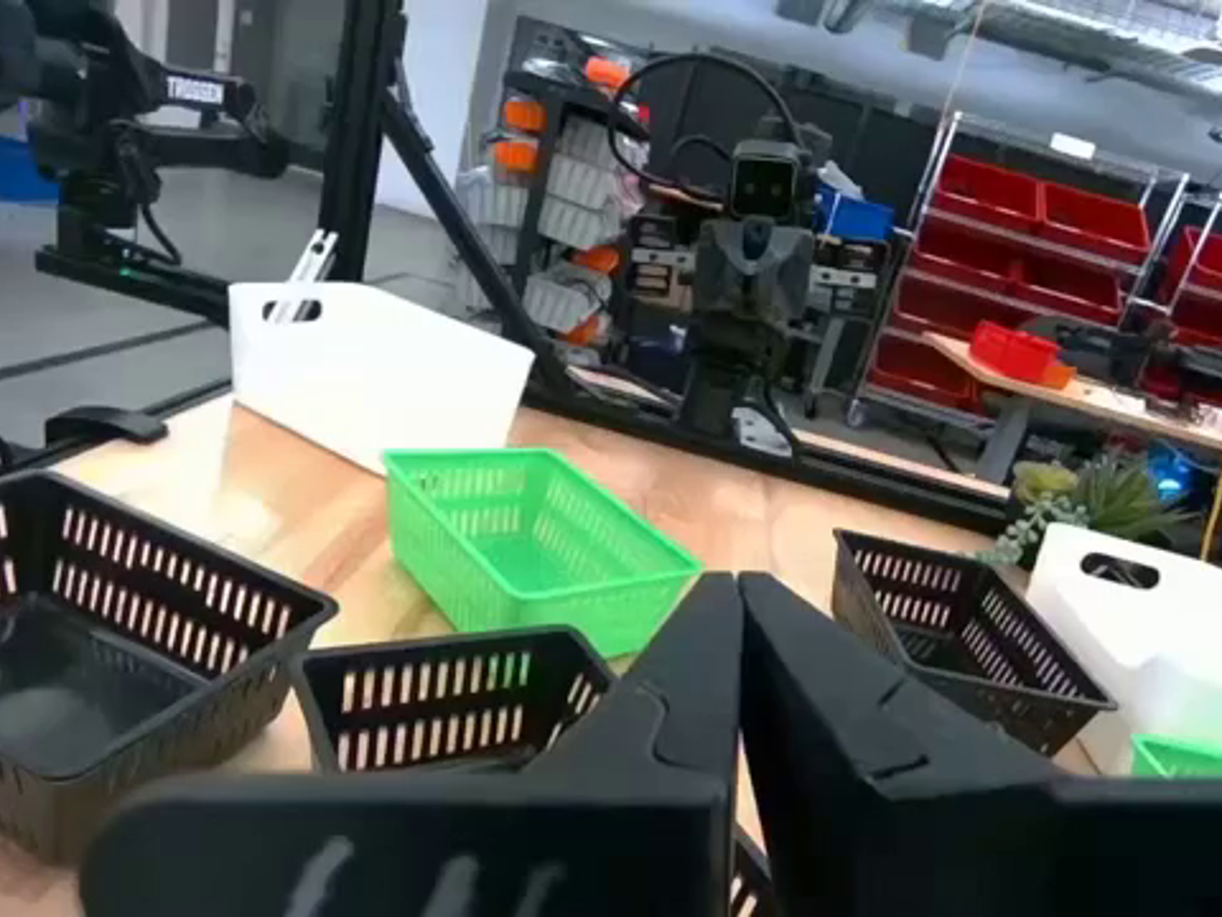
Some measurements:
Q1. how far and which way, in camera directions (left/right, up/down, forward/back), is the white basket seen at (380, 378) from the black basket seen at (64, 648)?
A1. Right by 5.9 centimetres, up by 12.3 centimetres, forward by 19.3 centimetres

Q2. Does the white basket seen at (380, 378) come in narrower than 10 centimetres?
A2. Nope

